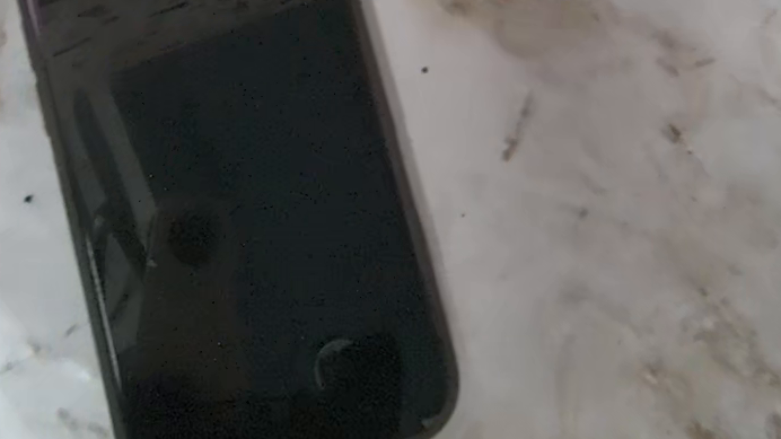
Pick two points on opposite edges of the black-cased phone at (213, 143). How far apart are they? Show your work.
Real size ≈ 7.6 cm
Opposite edges: (59, 179), (391, 103)
Size in the image = √((391 − 59)² + (179 − 103)²) = 341 px
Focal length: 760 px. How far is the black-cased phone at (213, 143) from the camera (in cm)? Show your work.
Distance from the camera = focal length × real size ÷ size in the image = 760 × 7.6 ÷ 341 = 16.9 cm
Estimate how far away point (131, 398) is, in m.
0.160
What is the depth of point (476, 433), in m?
0.176
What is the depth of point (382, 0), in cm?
19.2
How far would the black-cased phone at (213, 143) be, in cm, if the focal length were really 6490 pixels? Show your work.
Distance from the camera = focal length × real size ÷ size in the image = 6490 × 7.6 ÷ 341 = 144.6 cm
